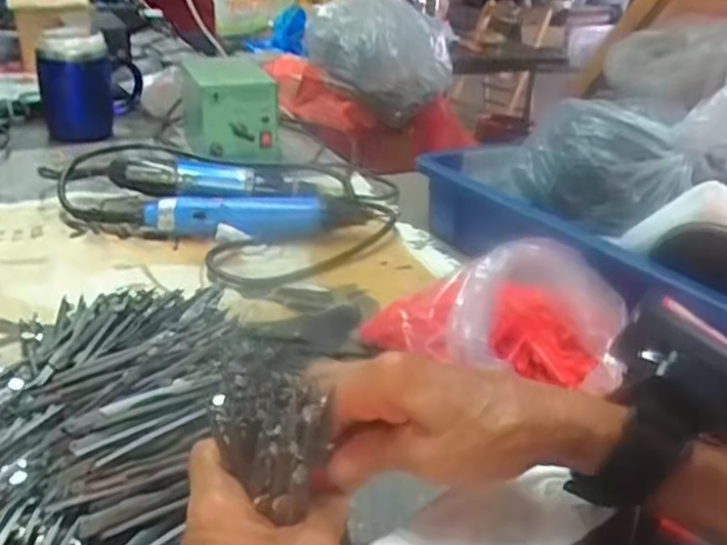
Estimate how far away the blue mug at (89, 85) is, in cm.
91.8
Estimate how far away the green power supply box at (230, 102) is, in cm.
87.7
